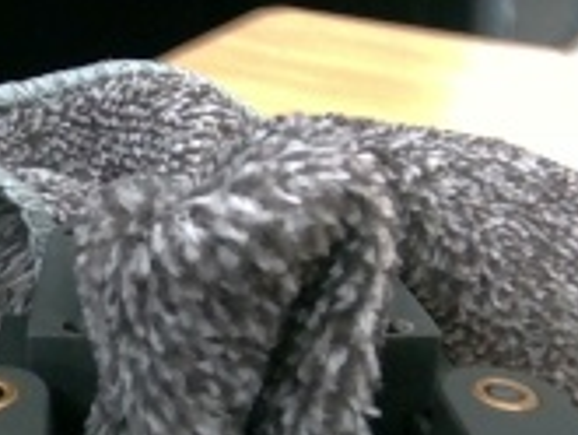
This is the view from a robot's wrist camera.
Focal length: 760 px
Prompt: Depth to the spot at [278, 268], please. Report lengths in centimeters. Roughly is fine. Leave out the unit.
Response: 7

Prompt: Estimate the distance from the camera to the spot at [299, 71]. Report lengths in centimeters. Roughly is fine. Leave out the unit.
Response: 59

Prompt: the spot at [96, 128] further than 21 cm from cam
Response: no

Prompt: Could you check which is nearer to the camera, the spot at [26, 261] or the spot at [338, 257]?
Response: spot at [338, 257]

